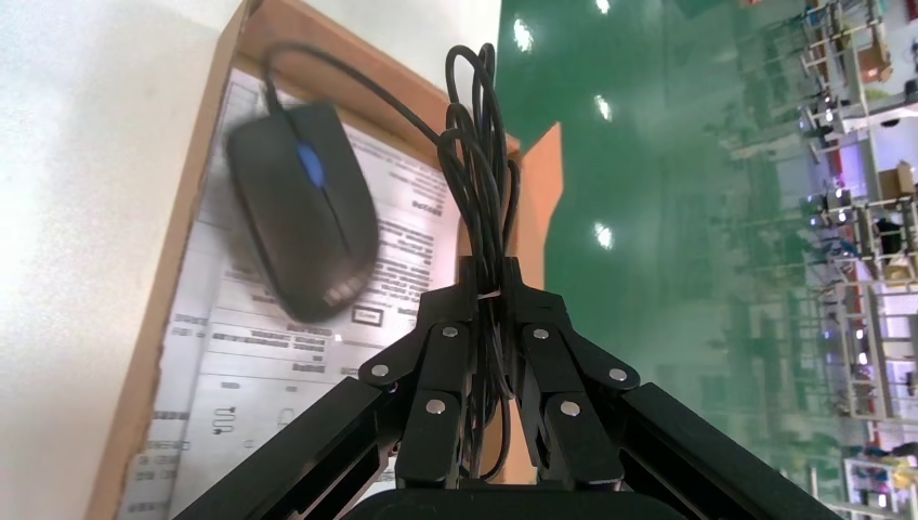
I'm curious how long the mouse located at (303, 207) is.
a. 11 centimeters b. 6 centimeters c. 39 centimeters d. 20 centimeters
a

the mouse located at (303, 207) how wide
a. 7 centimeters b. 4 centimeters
a

